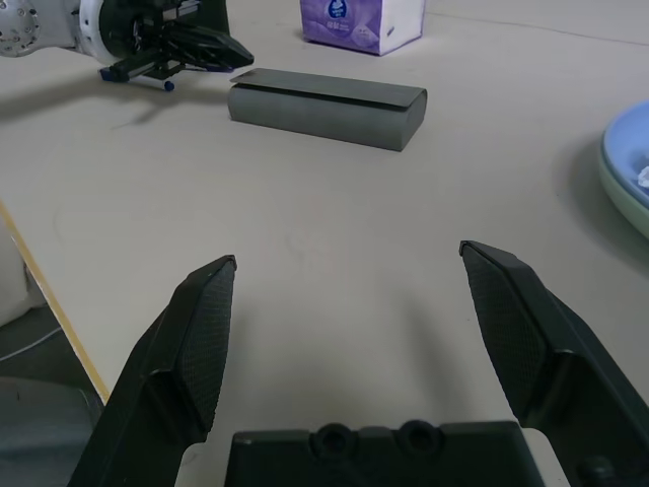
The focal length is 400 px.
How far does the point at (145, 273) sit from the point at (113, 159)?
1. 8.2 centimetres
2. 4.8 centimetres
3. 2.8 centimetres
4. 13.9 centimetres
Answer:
4
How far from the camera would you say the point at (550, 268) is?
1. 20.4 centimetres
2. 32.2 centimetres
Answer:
1
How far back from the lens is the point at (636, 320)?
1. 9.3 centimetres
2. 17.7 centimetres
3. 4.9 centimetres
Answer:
2
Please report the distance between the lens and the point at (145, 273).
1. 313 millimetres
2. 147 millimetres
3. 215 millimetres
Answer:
3
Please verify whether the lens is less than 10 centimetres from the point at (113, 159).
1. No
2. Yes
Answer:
1
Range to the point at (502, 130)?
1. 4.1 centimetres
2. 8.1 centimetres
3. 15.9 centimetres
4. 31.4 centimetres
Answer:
4
